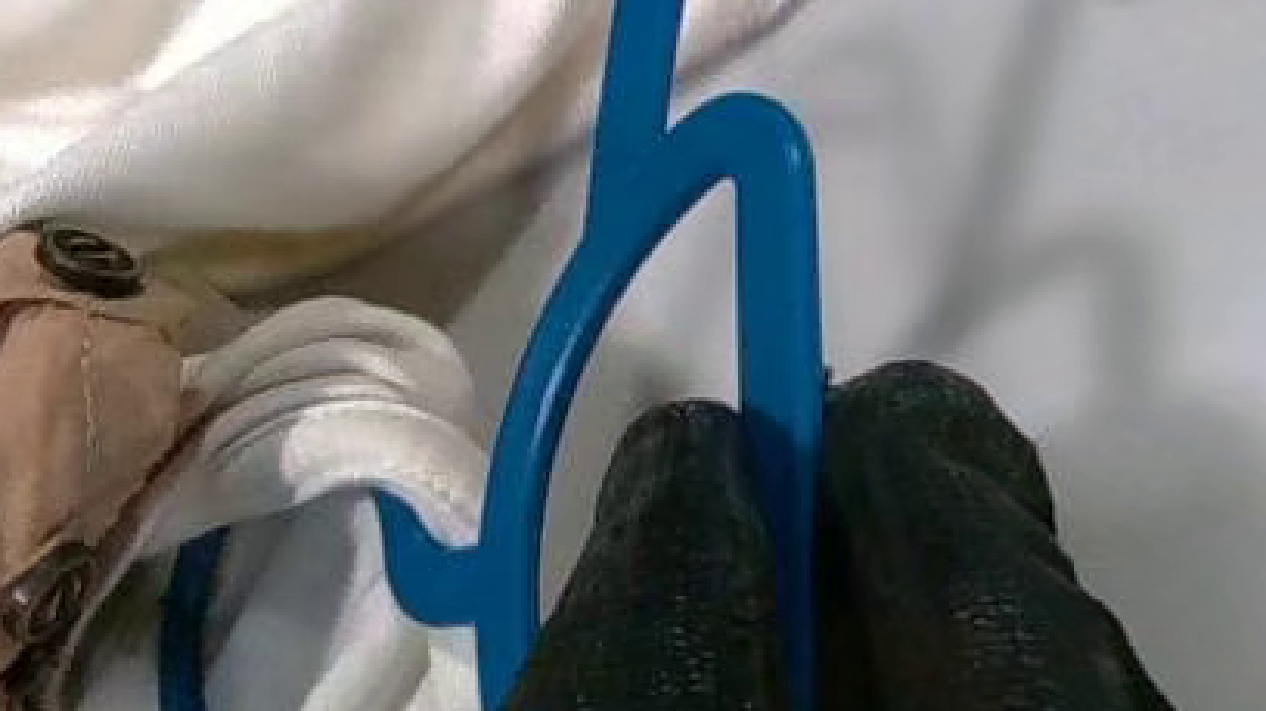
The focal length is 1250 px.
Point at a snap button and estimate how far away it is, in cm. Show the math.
Position in the image: (79, 259)
Opposite edges: (37, 245), (140, 279)
Size in the image = √((140 − 37)² + (279 − 245)²) = 108 px
True size ≈ 1.2 cm
Depth = focal length × true size ÷ size in the image = 1250 × 1.2 ÷ 108 = 13.9 cm
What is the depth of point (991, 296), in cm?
17.8
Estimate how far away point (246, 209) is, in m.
0.182
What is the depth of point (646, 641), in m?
0.065
